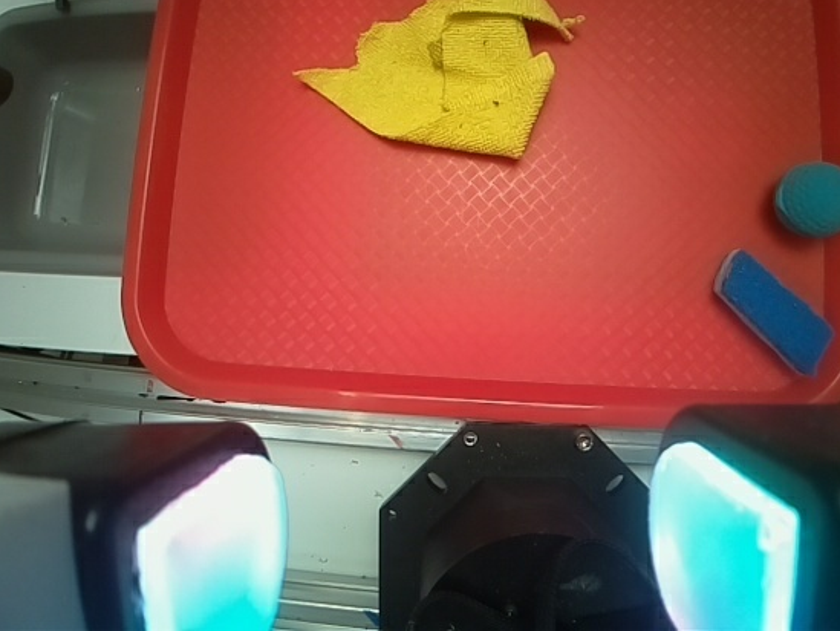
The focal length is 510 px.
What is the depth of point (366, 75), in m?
0.287
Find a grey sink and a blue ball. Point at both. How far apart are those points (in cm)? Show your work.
Grey sink: at (63, 141), depth ≈ 30.4 cm
Blue ball: at (814, 198), depth ≈ 25.0 cm
Difference across the image ≈ 43.7 cm
Depth difference = 30.4 - 25.0 = 5.4 cm
Straight-line distance = √(difference across the image² + depth difference²) = √(43.7² + 5.4²) = 44.0 cm
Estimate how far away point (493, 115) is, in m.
0.277
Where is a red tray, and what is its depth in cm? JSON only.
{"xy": [447, 357], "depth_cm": 27.7}
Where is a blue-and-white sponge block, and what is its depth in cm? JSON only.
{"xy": [773, 313], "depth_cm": 25.9}
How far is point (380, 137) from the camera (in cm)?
28.6
